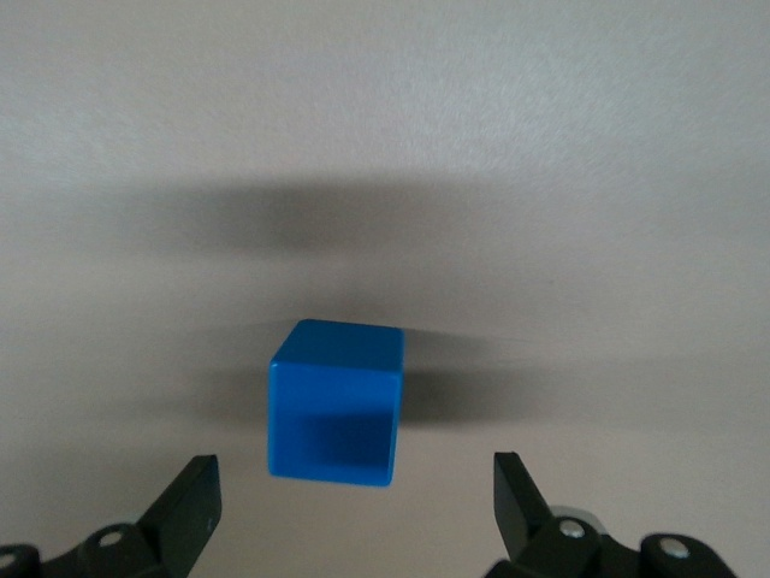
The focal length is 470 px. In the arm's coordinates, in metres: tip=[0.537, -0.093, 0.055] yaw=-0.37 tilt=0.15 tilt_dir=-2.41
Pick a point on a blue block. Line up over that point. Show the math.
Blue block: at (335, 372)
Where the gripper would land: (363, 430)
Error right in the image ≈ -0.010 m
Error up in the image ≈ 0.024 m
Image right, in the arm's axes = (cos(yaw), sin(yaw)) = (cos(-0.37), sin(-0.37)) = (0.932, -0.362)
Image up, in the arm's axes = (-sin(yaw), cos(yaw)) = (0.362, 0.932)
Move = error right × image right + error up × image up = -0.010 × (0.932, -0.362) + 0.024 × (0.362, 0.932) = (-0.001, 0.026) m
Goal = tip + move = (0.537, -0.093) + (-0.001, 0.026) = (0.536, -0.067) m
Length of the move = √((-0.001)² + 0.026²) = 0.026 m
Already lined up (within 0.02 m)? 0.026 ≥ 0.02, so no
